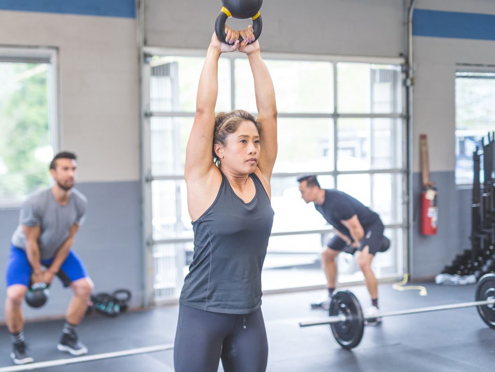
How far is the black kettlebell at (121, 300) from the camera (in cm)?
489.8
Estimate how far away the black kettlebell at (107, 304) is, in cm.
476.6
